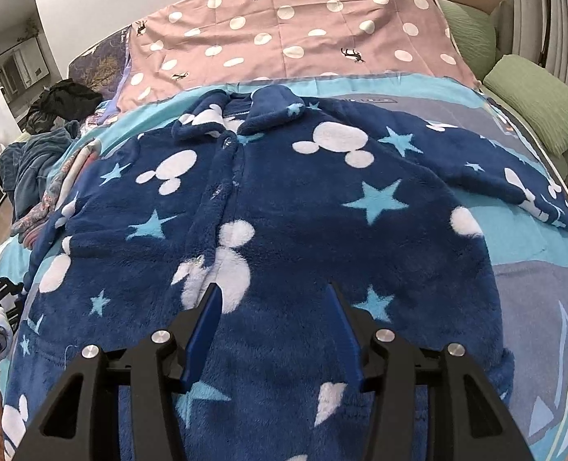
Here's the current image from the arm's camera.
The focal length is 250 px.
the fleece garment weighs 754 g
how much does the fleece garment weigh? 754 g
So how far away from us is the point at (187, 47) in this picture? Use a full sentence. The camera is separated from the point at (187, 47) by 79.5 cm.
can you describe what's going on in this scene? a navy fleece garment with a collar and long sleeves is spread out on a bed, with two dark gripper fingers reaching in from the bottom. behind it there's a pink dotted cloth and some green cushions, and other clothes are piled on the left.
What's the depth of the pink dotted sheet near (298, 29) in this frame? Use a full sentence. The distance from the camera to the pink dotted sheet near (298, 29) comes out to 73.0 cm.
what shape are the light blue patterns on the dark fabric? they're five-pointed stars.
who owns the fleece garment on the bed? i can't tell who owns it from the photo.
